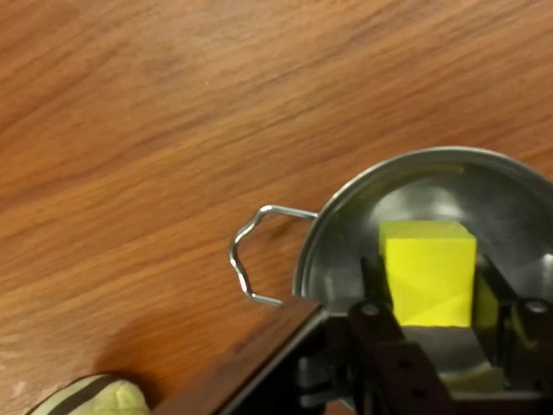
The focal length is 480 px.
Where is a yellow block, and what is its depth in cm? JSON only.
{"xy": [427, 247], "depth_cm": 15.6}
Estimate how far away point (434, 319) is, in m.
0.161
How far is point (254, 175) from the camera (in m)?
0.193
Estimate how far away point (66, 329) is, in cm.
21.7
